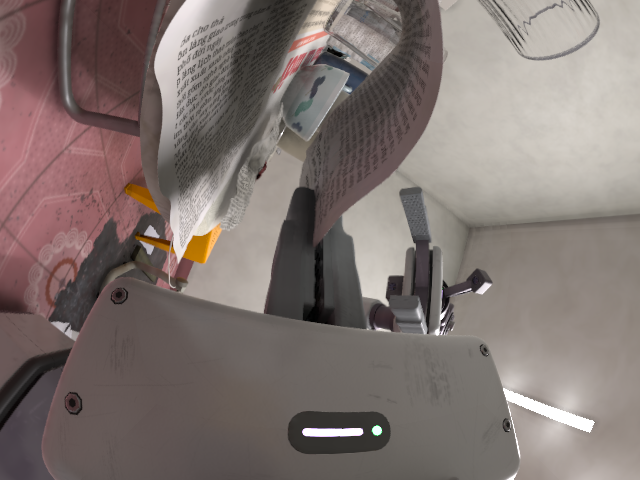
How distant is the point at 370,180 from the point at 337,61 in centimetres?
37.6

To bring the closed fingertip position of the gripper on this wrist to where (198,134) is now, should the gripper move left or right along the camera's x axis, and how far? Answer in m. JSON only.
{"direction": "left", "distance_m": 0.041}

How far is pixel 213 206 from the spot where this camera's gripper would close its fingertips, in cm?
10.2

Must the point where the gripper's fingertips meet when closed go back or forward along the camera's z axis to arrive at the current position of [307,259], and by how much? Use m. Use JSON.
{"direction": "back", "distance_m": 0.061}

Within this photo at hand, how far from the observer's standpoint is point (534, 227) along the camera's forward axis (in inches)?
67.32

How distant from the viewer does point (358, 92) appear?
0.127 meters

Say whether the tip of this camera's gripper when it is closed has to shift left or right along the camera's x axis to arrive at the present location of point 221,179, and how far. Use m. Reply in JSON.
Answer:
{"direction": "left", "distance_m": 0.064}

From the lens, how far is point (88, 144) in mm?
272

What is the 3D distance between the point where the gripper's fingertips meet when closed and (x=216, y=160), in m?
0.060

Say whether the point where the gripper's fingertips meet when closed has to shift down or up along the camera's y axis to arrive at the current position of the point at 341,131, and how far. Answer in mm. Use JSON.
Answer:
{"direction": "up", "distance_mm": 23}

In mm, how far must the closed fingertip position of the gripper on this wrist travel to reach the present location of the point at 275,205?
1710

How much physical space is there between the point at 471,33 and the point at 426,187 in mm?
1660

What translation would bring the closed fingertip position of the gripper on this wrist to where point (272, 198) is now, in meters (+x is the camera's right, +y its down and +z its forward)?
(-0.356, -0.285, 1.654)

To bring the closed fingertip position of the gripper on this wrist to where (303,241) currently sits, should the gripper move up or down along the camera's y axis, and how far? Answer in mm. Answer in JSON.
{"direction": "down", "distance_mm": 30}

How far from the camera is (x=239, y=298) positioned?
169.5 cm

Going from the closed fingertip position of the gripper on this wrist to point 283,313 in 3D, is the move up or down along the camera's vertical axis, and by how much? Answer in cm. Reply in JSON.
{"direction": "down", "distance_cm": 4.9}

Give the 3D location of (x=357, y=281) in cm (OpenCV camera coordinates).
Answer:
(1.3, 1.4, 8.1)

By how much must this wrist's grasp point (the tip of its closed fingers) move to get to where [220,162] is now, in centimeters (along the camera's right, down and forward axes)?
(-5.7, -1.8, -0.9)

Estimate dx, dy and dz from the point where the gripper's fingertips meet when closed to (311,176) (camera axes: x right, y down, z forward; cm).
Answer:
(-0.1, -1.0, 0.3)

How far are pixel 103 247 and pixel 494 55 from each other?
1701mm
